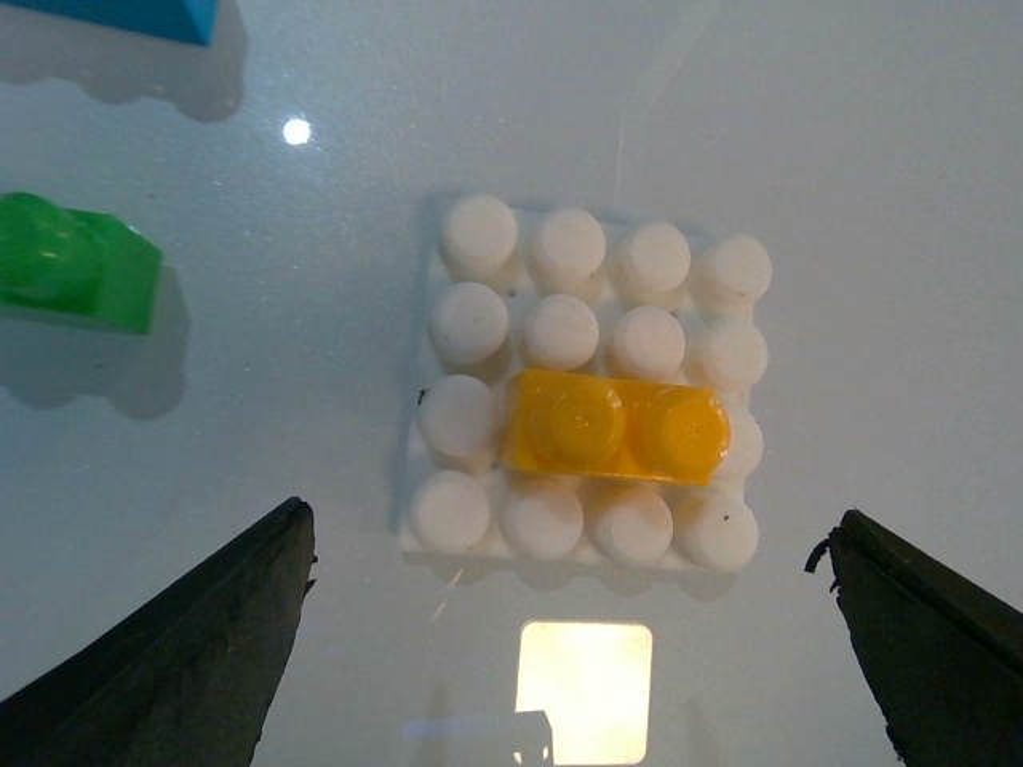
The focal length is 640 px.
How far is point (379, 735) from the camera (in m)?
0.225
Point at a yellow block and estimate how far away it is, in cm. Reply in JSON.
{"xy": [619, 427], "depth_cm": 18.5}
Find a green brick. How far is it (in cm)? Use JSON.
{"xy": [75, 264], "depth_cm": 17.5}
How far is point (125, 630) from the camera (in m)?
0.069
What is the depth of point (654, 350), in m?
0.222
